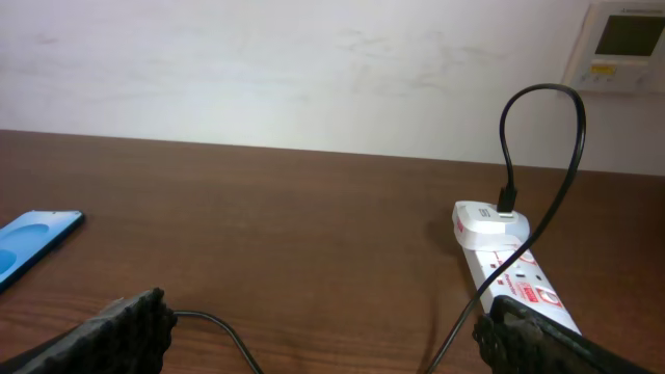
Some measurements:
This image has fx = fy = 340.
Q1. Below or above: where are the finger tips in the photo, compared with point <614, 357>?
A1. above

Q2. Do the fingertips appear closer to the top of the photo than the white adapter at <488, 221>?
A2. no

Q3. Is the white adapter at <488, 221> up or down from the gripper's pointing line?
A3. down

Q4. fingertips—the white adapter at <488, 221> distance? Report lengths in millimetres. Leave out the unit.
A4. 297

